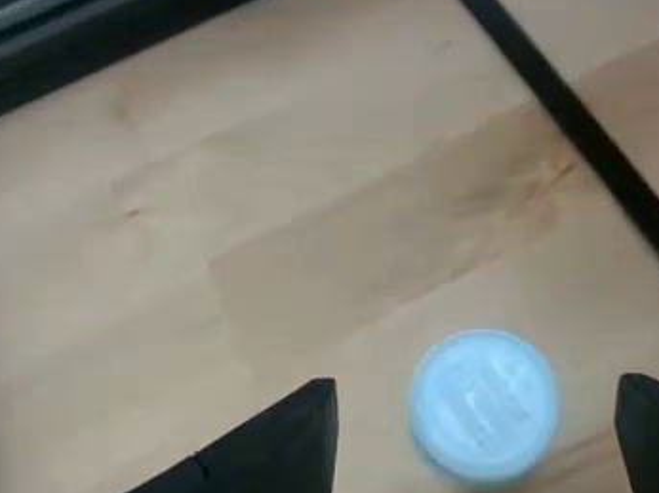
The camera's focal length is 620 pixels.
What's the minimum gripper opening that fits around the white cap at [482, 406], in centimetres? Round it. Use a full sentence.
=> For the white cap at [482, 406], the width is 3 cm.
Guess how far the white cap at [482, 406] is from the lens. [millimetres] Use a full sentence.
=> The estimated depth of the white cap at [482, 406] from the camera is 106 mm.
